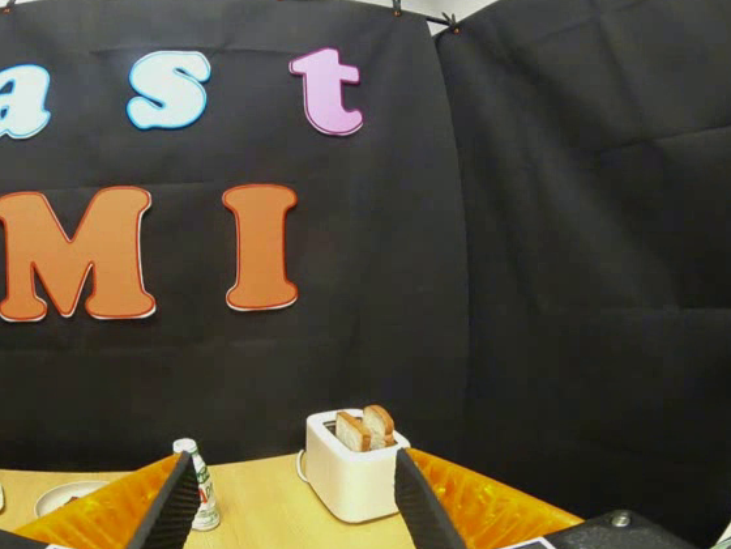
ok so the spot at (406, 241) and the white toaster at pixel (353, 479), which one is further away from the camera in this shot
spot at (406, 241)
The spot at (114, 186) — depth? Answer in cm. Digits only.
76.2
What's the spatial distance between the white toaster at pixel (353, 479) and the spot at (337, 188)? Answer in cm. Digits only.
71.9
What distance separates the spot at (323, 268) from the camera? Answer in cm. Digits only.
97.3
Could you work out the distance between the spot at (114, 186) and the spot at (454, 39)? Answer in cm. Digits only.
107.7
How far off is the spot at (337, 188) from whoever took this picture? Answer in cm. Digits only.
98.7
From the camera's point of view, is the spot at (454, 39) or the spot at (188, 421) farther away?
spot at (454, 39)
Between the spot at (323, 268) and the spot at (406, 241), what's the distance? Answer in cm. Digits only.
23.5
